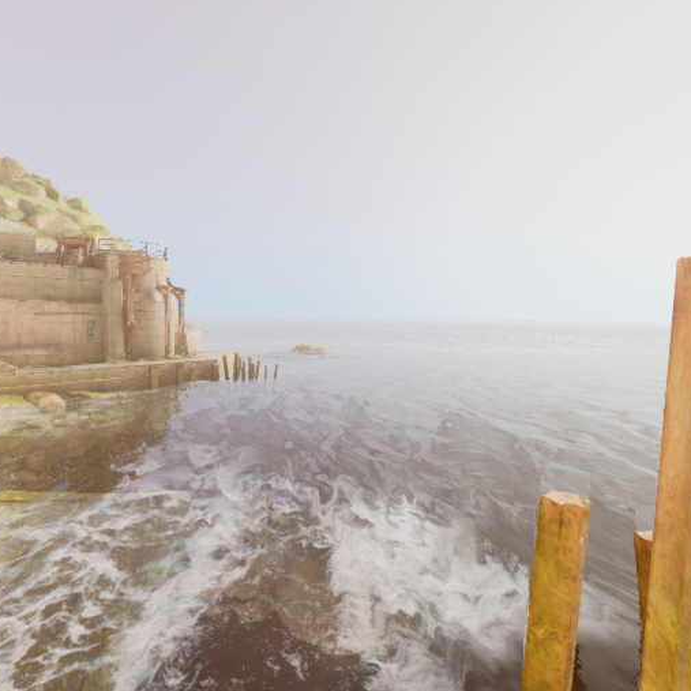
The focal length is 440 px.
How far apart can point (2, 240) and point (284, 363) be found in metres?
29.5

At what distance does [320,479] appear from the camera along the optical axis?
14969mm

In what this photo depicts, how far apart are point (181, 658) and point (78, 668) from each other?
4.50 feet

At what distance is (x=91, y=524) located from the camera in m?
9.74

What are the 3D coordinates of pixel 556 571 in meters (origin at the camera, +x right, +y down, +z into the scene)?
(2.10, 2.26, 4.60)

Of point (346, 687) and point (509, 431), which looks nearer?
point (346, 687)

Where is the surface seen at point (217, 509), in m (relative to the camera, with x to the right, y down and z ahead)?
(-3.66, 4.61, 12.48)

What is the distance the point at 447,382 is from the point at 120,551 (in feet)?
105

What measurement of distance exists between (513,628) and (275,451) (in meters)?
11.5

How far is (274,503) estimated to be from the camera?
42.5ft

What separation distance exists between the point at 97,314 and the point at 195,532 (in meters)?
21.5

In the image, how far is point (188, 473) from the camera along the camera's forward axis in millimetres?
15151

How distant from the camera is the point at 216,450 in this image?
58.3ft

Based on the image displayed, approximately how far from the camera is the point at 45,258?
89.9 ft

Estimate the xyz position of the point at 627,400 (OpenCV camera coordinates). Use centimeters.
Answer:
(1932, 369, 3108)

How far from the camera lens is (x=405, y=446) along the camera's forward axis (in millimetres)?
18964

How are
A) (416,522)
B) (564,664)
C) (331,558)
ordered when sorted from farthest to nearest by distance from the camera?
(416,522) → (331,558) → (564,664)

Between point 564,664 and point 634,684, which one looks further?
point 634,684

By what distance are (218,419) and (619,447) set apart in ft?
61.8

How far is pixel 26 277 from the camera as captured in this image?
2397 centimetres

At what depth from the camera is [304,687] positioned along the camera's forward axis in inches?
246

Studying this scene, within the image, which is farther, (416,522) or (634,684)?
(416,522)

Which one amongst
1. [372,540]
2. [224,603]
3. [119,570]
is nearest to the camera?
[224,603]
